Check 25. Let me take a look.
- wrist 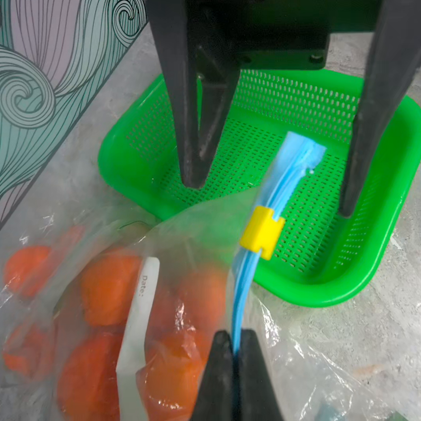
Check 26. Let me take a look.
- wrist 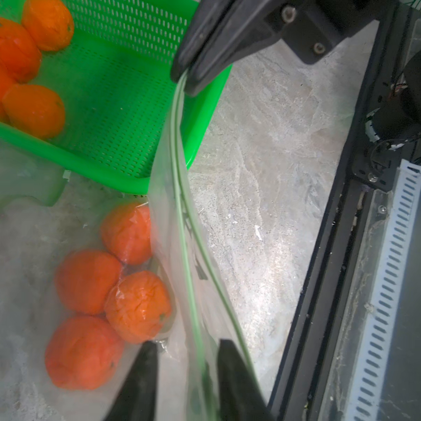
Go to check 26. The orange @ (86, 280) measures 7 centimeters across.
